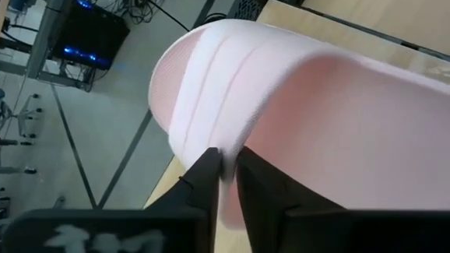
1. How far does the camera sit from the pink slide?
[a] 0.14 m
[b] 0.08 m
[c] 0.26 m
[a]
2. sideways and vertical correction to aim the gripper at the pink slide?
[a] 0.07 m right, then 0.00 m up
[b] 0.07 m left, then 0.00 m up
[a]
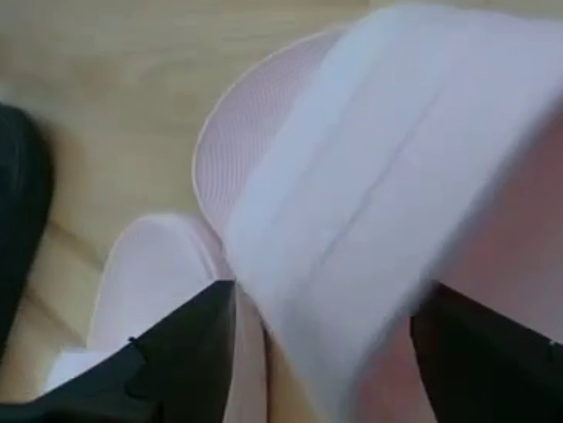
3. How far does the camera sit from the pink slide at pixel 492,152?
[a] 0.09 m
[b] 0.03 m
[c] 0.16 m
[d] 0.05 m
[a]
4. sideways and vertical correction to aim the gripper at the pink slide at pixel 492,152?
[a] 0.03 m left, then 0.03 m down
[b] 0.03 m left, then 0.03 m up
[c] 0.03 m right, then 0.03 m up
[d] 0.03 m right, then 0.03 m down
[c]
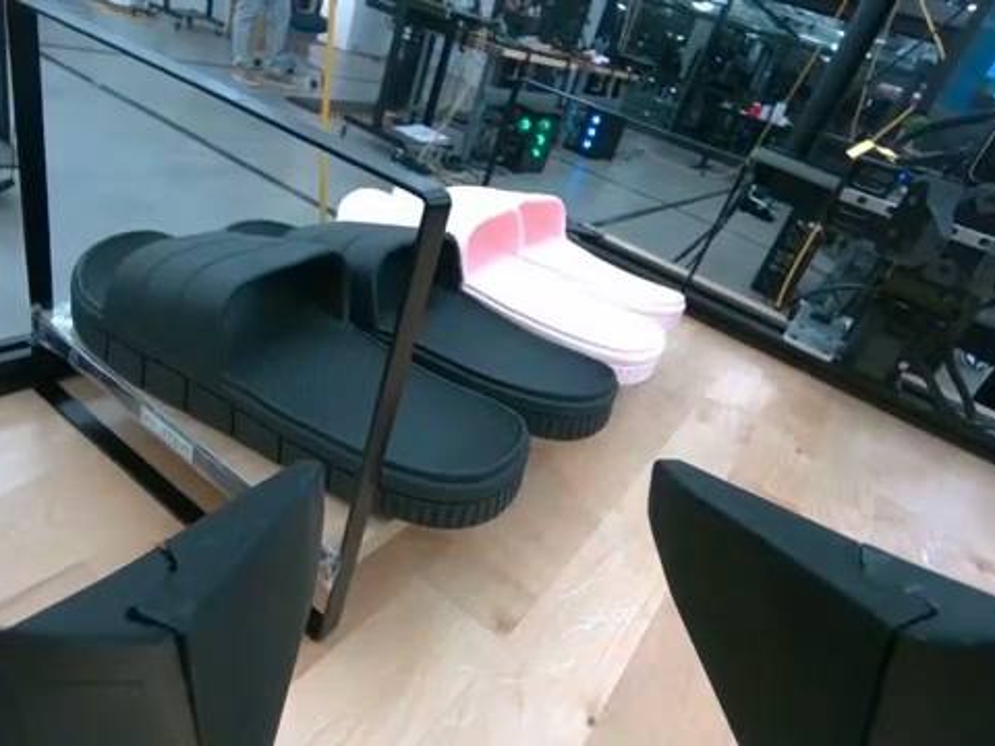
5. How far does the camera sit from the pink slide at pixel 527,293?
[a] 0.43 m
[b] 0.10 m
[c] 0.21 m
[a]
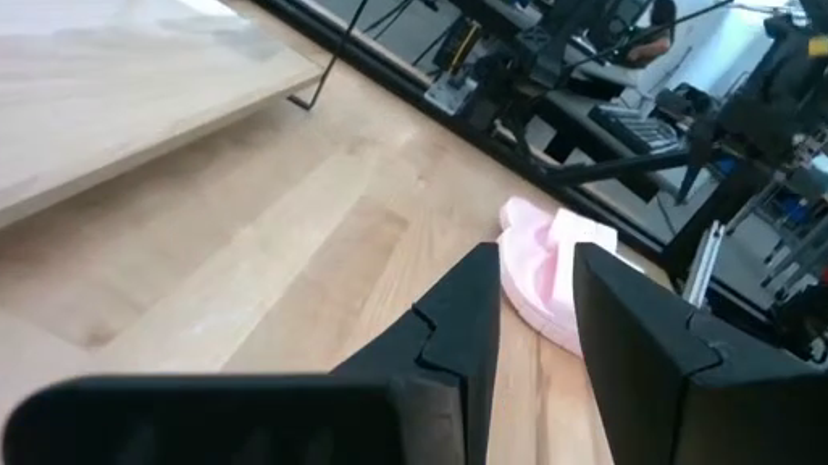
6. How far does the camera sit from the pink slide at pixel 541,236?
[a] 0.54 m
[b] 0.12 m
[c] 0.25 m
[a]
